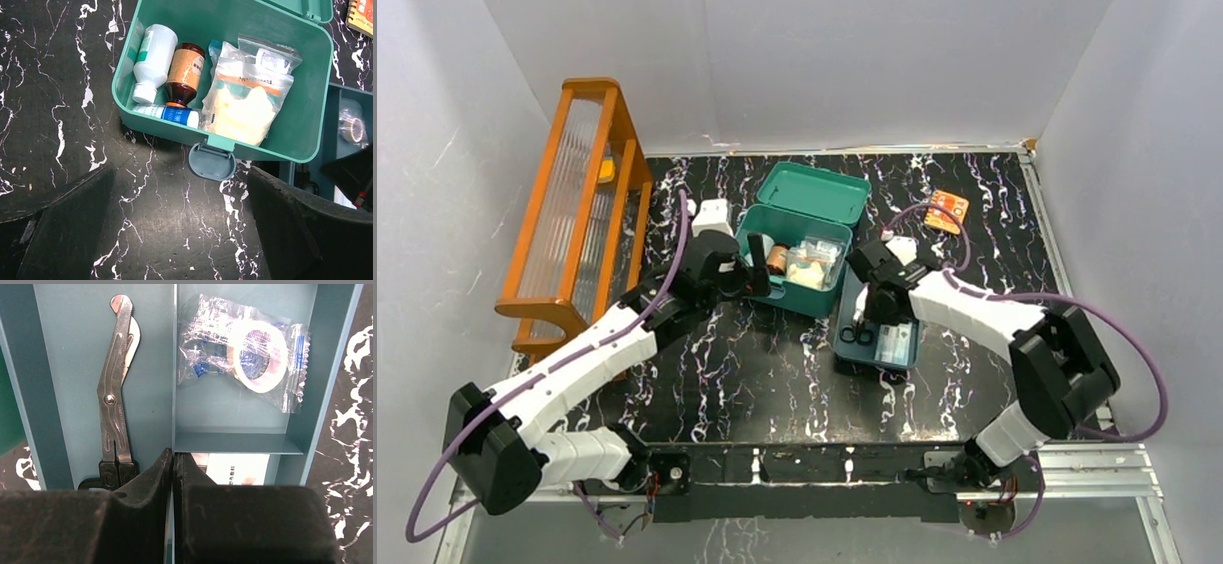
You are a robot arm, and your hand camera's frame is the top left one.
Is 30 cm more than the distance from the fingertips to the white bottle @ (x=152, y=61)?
Yes
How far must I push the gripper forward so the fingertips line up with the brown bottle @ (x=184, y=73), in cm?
17.5
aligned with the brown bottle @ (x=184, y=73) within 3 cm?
No
